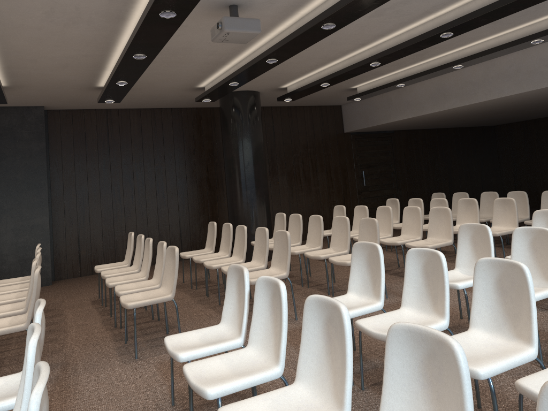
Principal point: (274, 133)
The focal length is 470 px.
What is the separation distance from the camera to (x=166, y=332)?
4.87 meters

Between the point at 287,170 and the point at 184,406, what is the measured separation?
25.6 ft

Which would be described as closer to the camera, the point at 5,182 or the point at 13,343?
the point at 13,343

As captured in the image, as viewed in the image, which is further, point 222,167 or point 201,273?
point 222,167

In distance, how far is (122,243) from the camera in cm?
910

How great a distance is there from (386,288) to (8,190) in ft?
21.0

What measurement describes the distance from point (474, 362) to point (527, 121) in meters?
12.5

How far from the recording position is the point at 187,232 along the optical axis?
9.68 metres

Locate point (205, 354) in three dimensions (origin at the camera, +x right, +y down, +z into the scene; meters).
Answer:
(-0.42, 1.36, 2.88)

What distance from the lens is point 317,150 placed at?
445 inches

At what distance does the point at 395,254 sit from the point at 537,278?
4.44m

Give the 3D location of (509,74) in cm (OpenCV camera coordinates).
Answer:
(379, -95, 755)

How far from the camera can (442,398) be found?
1.59 metres

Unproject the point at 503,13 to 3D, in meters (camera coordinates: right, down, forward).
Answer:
(2.32, -1.21, 4.74)

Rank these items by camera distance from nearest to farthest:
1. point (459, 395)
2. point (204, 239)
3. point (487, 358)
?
point (459, 395) < point (487, 358) < point (204, 239)

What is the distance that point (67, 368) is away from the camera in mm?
4076

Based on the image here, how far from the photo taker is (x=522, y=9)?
184 inches

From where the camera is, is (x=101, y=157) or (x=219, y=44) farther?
(x=101, y=157)

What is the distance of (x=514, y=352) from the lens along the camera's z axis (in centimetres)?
242

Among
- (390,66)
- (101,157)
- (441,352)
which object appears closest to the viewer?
(441,352)

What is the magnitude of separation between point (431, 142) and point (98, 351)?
10.6 metres

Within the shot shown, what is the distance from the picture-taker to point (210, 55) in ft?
20.2

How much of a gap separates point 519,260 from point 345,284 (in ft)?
9.10
